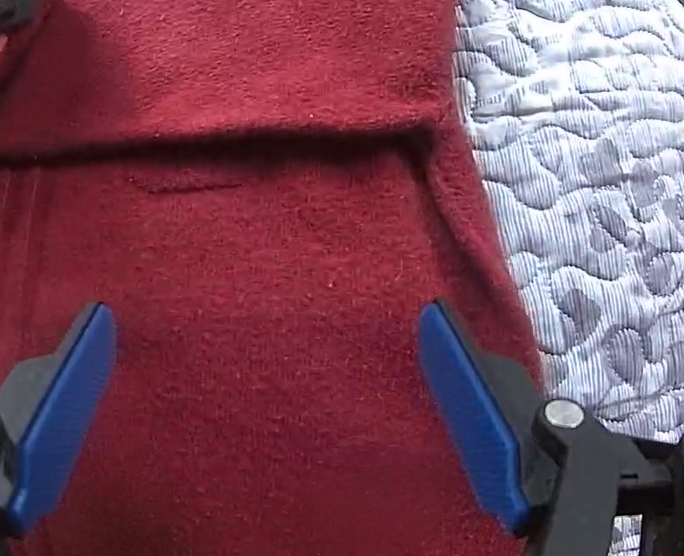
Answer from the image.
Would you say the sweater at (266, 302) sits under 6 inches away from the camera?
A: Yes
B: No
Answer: B
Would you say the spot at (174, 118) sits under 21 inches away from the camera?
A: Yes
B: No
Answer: A
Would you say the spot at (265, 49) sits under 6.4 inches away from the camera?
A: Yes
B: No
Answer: B
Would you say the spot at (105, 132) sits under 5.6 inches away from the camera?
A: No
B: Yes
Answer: A
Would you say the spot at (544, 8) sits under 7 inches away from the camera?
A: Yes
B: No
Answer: B
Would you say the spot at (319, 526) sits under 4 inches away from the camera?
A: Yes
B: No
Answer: B
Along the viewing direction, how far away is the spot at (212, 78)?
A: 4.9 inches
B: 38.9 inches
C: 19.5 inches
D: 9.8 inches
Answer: D
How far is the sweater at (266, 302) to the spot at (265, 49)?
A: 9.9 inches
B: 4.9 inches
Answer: B
